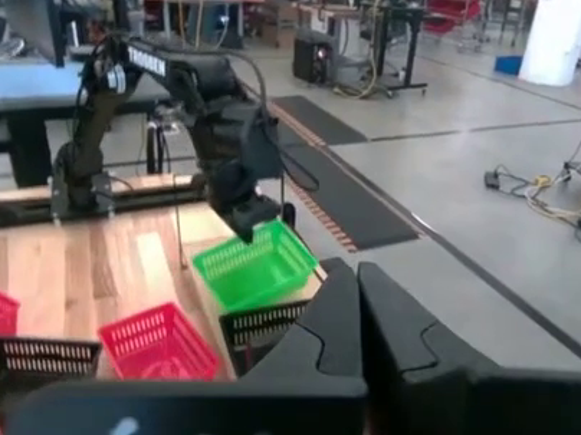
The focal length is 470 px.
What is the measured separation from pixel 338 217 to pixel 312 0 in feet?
12.529

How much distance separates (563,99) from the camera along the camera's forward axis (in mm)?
5340

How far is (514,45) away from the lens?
651.7 centimetres

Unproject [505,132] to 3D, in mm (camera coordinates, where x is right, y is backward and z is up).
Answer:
(2074, -4401, 818)

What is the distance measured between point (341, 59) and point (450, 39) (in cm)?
238.8

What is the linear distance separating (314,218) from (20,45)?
67.59 inches

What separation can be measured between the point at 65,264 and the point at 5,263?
10.9 centimetres

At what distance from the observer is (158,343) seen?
2.316 feet

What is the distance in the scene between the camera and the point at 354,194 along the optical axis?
315.0cm

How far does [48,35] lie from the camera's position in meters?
1.196

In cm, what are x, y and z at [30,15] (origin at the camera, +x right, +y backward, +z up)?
(-71.8, -128.4, 56.2)

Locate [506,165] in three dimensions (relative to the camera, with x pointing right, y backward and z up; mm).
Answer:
(1750, -3696, 418)

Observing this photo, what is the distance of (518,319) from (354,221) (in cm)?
106.4

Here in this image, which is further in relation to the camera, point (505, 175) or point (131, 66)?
point (505, 175)

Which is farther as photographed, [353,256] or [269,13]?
[269,13]

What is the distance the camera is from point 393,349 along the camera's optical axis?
0.072 meters

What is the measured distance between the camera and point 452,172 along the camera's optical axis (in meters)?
3.544

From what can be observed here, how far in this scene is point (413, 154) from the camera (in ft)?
12.584

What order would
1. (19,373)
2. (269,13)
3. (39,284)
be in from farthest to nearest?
1. (269,13)
2. (39,284)
3. (19,373)

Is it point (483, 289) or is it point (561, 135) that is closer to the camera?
point (483, 289)

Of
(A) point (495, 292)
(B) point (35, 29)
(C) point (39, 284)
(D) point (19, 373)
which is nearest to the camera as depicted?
(D) point (19, 373)

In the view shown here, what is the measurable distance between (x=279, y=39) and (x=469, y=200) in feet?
13.950

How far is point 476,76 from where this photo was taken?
6.186m
